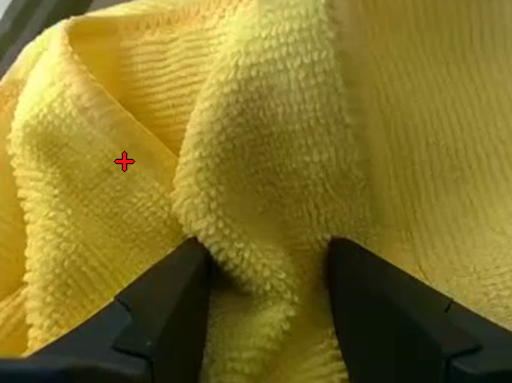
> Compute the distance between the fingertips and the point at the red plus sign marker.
4.0 centimeters
